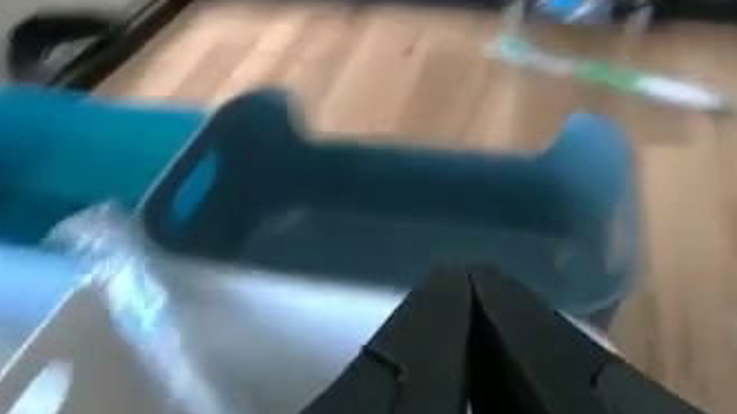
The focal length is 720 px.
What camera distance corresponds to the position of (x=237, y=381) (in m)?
0.269

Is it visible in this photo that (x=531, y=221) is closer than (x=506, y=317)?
No

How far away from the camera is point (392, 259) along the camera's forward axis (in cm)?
38.7

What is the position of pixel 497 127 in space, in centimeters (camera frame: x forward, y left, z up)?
(49.2, -8.9, 5.4)

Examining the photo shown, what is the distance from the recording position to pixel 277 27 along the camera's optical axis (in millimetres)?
644

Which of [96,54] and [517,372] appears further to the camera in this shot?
[96,54]

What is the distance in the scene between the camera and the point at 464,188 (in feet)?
1.269

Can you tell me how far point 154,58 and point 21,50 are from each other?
0.331ft

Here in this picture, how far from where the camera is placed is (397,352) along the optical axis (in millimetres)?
76

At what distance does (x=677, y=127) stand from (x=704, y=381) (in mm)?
218

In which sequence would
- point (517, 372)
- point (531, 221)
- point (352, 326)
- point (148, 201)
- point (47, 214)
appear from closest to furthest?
1. point (517, 372)
2. point (352, 326)
3. point (148, 201)
4. point (531, 221)
5. point (47, 214)

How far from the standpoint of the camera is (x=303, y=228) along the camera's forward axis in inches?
16.18

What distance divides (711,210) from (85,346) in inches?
13.25

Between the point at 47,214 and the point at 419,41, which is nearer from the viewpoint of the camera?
the point at 47,214

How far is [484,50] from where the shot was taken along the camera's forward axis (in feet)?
1.924

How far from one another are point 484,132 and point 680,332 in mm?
201

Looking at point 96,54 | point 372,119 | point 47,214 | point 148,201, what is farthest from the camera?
point 96,54

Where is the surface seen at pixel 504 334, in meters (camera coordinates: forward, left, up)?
(0.081, -0.015, -0.014)

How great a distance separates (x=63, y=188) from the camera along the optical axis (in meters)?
0.456

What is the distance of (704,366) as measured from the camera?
321mm

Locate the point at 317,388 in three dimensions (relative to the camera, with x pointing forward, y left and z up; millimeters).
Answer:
(286, 20, -71)

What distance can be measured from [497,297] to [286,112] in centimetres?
31.4

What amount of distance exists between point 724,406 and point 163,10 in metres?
0.560
